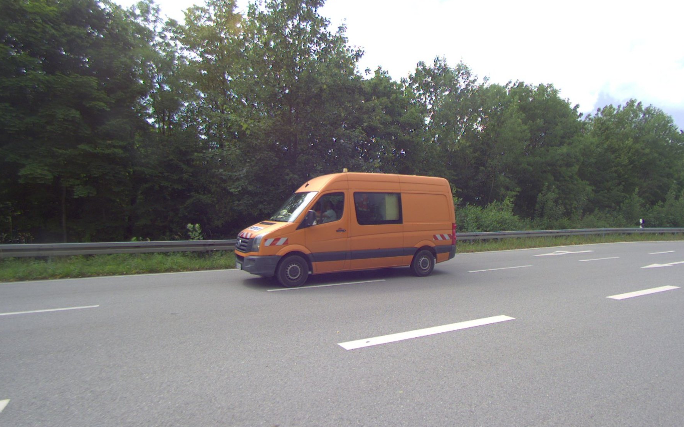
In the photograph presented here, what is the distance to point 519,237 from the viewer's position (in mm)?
19035

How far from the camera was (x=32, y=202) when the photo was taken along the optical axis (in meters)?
16.4

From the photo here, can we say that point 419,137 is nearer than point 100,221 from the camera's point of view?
No

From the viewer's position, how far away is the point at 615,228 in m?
24.5

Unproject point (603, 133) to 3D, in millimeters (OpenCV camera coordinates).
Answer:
(25293, -7401, 36488)

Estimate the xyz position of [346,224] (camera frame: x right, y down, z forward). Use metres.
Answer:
(0.10, 0.25, 8.94)

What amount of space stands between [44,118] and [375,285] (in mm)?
14027

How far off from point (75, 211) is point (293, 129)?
1353cm

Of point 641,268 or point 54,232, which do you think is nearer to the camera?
point 641,268

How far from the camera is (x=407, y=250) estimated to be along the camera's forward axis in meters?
9.76

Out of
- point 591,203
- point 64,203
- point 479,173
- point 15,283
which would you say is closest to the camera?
point 15,283

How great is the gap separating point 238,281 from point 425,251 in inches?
189

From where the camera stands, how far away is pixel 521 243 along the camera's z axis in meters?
18.6

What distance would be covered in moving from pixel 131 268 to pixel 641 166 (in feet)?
159

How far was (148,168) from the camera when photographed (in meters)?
16.7

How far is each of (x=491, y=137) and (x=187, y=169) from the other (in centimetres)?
2298

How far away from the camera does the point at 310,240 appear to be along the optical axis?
28.1 ft

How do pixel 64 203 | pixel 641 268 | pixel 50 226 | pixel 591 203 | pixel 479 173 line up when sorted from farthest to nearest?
pixel 591 203
pixel 479 173
pixel 64 203
pixel 50 226
pixel 641 268

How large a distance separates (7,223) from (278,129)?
12497 millimetres

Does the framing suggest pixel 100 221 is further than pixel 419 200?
Yes

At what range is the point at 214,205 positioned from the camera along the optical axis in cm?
2195

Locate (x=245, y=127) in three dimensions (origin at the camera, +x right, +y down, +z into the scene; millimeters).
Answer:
(-3075, -2631, 12126)

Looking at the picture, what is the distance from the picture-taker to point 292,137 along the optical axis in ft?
50.1
